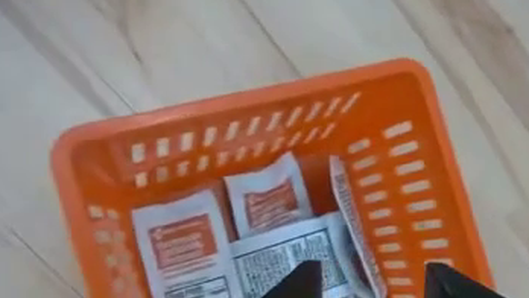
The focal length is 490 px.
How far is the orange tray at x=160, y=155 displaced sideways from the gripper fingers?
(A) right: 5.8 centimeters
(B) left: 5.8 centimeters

B

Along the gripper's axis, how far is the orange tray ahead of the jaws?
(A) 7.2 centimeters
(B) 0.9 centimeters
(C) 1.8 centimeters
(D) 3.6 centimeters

D

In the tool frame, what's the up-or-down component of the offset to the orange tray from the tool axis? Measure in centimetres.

up: 1.8 centimeters

